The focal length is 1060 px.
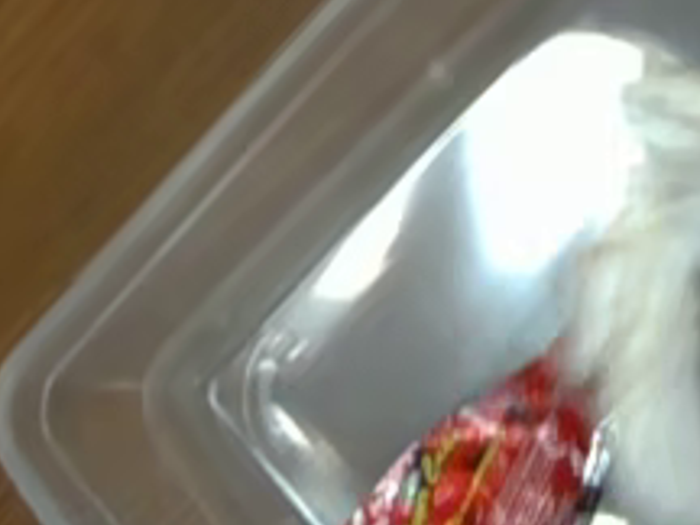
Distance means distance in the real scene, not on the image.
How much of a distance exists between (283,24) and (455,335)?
126 millimetres

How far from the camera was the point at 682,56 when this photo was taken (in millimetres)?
326

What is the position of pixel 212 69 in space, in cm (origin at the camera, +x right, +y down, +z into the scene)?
(-4.8, -6.9, 37.8)

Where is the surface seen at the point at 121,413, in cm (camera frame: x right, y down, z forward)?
(-7.6, 5.0, 36.3)

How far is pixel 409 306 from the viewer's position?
0.344 metres

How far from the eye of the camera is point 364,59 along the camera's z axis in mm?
270

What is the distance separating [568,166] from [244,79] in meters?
0.120

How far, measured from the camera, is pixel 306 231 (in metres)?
0.352

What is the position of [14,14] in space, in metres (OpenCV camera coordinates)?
(-0.125, -0.093, 0.405)

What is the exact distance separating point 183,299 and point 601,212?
5.57 inches

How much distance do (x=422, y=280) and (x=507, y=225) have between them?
3.3cm

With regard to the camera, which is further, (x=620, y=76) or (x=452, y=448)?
(x=620, y=76)

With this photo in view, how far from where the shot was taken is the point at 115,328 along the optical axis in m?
0.281

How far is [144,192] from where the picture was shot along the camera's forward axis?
0.383 metres

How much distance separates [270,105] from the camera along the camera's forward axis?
0.257 meters

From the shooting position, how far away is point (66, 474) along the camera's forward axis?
0.891 feet

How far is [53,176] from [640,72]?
0.213 m

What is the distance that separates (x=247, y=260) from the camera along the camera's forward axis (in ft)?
1.170

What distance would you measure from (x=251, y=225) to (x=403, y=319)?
0.059 metres

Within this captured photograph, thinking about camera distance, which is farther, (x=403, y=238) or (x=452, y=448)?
(x=403, y=238)
